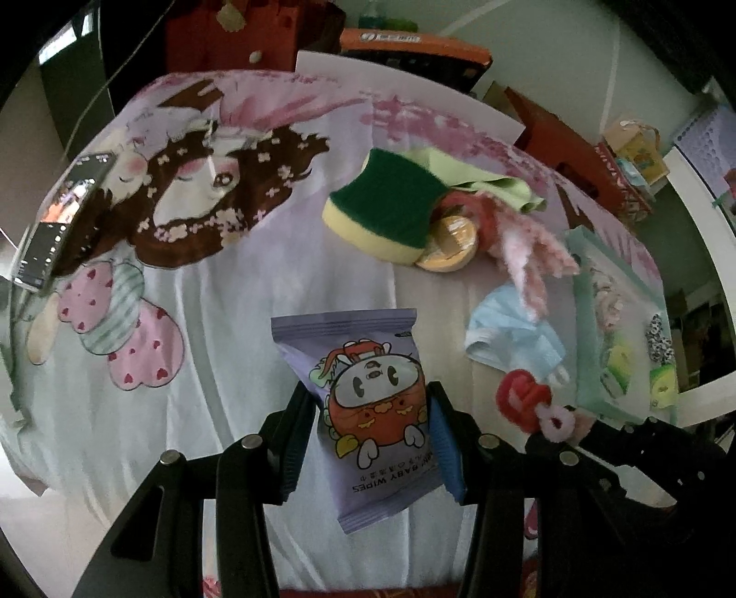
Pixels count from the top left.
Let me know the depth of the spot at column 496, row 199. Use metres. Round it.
0.20 metres
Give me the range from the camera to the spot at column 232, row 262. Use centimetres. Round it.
18 centimetres
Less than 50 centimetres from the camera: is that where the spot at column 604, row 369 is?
yes
